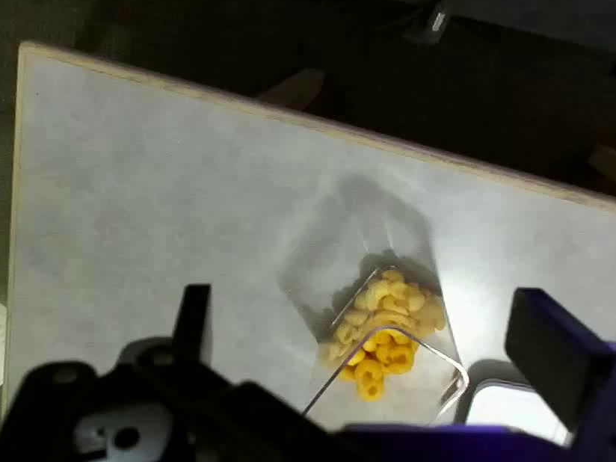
[INFO] which farther point (75, 321) vs point (1, 310): point (1, 310)
[INFO] the lid at (510, 410) to point (280, 1) dist: 104.5 centimetres
[INFO] distance from camera to the lid at (510, 410): 68.8 centimetres
[INFO] depth reading for point (8, 333): 76.9 centimetres
[INFO] depth diff point (280, 1) - point (229, 186): 68.3 centimetres
[INFO] estimated depth of point (479, 193): 60.2 centimetres
